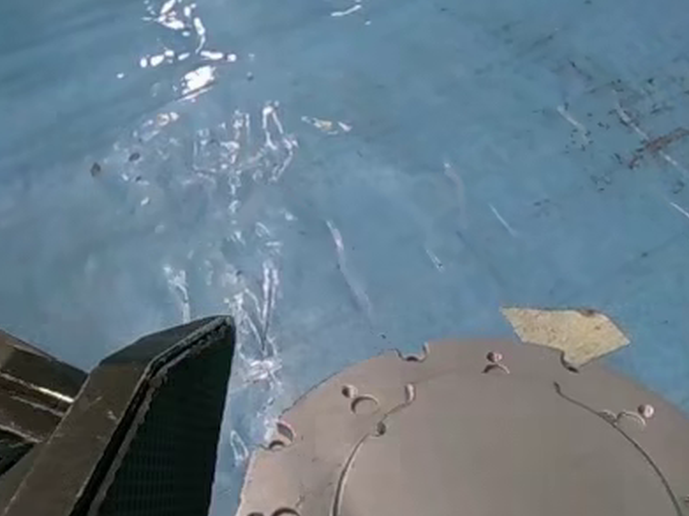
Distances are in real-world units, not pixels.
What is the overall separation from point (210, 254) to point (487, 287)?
102 millimetres

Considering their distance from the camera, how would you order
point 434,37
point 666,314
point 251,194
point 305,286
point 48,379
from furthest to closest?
point 434,37 > point 251,194 > point 305,286 > point 666,314 > point 48,379

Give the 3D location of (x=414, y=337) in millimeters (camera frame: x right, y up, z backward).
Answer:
(21, -23, -200)

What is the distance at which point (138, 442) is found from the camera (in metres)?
0.070

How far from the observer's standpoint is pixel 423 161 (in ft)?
0.833

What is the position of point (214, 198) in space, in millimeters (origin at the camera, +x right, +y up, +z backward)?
(-50, 23, -273)

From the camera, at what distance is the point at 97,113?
34.4 cm

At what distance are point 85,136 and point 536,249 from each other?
8.77 inches

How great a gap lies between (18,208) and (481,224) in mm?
200

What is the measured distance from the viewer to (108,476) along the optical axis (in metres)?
0.066

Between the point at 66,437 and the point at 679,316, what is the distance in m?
0.162

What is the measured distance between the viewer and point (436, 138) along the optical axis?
0.856 ft

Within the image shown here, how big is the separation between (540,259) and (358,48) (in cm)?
15.9

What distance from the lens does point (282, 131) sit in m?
0.292

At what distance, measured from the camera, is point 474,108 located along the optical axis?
0.267 meters

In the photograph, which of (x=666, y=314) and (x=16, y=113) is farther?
(x=16, y=113)

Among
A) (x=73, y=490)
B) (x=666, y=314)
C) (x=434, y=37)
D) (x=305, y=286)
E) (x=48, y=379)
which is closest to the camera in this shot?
(x=73, y=490)

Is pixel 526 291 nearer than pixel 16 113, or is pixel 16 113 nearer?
pixel 526 291

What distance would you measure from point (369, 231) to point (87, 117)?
0.180m

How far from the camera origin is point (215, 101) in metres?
0.322

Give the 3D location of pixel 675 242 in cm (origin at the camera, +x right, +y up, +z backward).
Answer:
(9.7, 0.5, -19.6)

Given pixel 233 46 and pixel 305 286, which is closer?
pixel 305 286

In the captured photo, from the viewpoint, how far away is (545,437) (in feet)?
0.346
